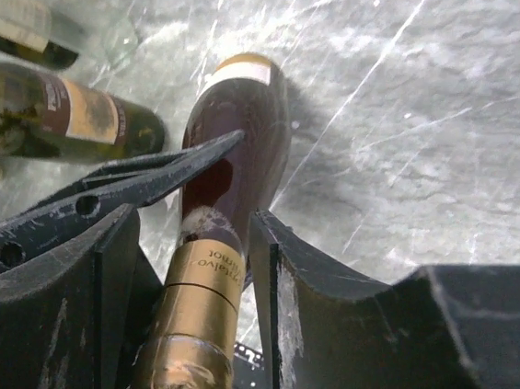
Where is the wine bottle at 29,115 left-right relative to the gripper fingers, and how far? Measure in inches. Leave out the unit. Use signs: + is right.
-5.1
Forward distance along the approach axis, fingertips to the wine bottle at 29,115? Measure in inches. Leave out the unit.
5.5
